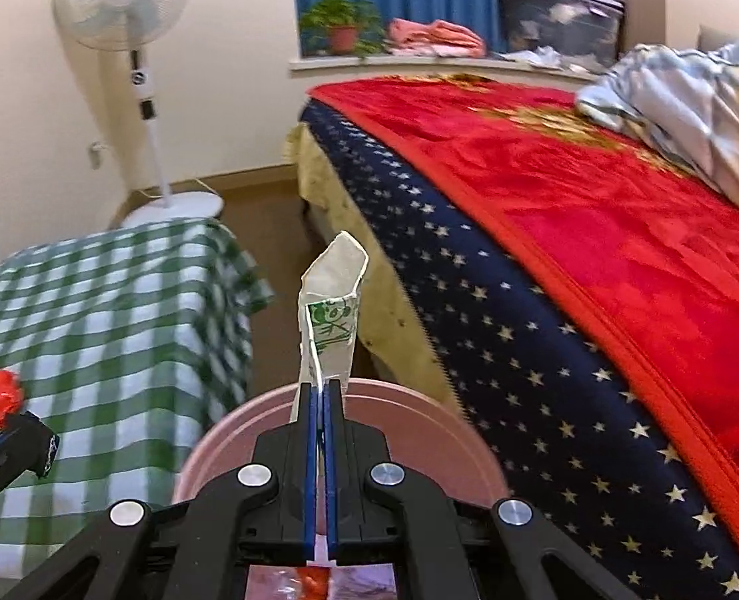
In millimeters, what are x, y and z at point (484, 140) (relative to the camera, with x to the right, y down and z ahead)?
(138, -184, 443)

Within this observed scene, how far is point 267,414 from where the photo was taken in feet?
1.108

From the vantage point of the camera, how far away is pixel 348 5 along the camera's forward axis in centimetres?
145.0

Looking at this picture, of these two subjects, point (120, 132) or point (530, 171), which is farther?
point (120, 132)

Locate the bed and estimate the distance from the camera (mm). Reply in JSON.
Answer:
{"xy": [586, 260], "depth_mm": 259}

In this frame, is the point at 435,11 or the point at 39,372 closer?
the point at 39,372

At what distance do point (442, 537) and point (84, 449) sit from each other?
1.077 ft

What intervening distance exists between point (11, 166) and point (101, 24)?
0.588m

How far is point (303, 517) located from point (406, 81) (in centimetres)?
104.1

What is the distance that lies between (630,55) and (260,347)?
1087 mm

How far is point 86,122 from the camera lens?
102.6 centimetres

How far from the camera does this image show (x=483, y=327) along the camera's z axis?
0.953 feet

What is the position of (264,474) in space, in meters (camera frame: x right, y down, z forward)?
(-0.021, 0.037, 0.078)

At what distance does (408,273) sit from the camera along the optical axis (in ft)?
1.351

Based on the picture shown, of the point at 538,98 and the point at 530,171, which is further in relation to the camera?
the point at 538,98

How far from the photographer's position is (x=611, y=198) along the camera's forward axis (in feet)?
1.105

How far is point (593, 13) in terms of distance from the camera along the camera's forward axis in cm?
150.7

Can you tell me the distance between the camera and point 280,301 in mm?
1006
